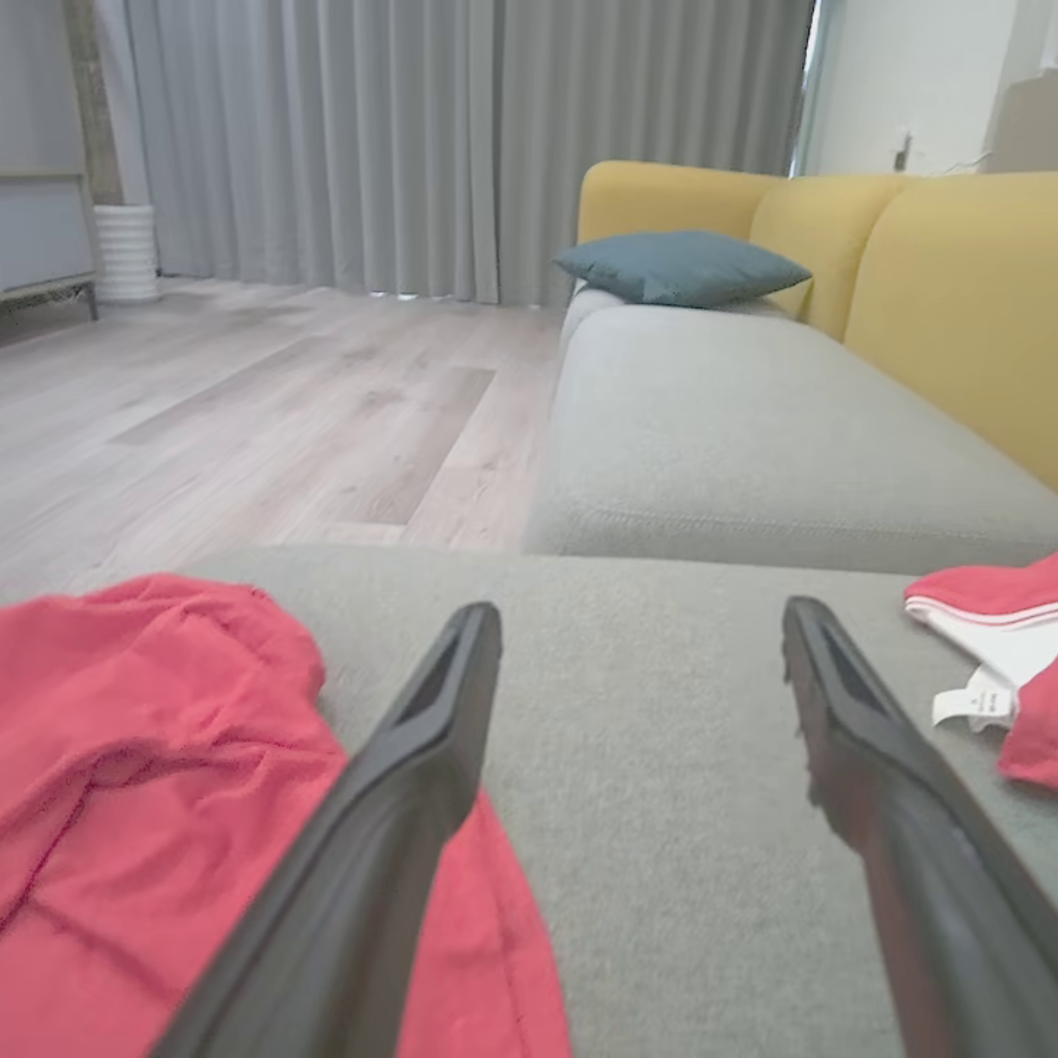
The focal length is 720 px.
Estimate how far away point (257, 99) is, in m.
3.156
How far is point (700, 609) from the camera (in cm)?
41.3
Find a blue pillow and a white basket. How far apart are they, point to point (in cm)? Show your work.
Blue pillow: at (698, 269), depth ≈ 163.4 cm
White basket: at (124, 222), depth ≈ 266.1 cm
Gap across the image ≈ 219.0 cm
Depth gap = 266.1 - 163.4 = 102.7 cm
Straight-line distance = sqrt(gap across the image^2 + depth gap^2) = sqrt(219.0^2 + 102.7^2) = 241.9 cm
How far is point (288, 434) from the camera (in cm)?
165.1
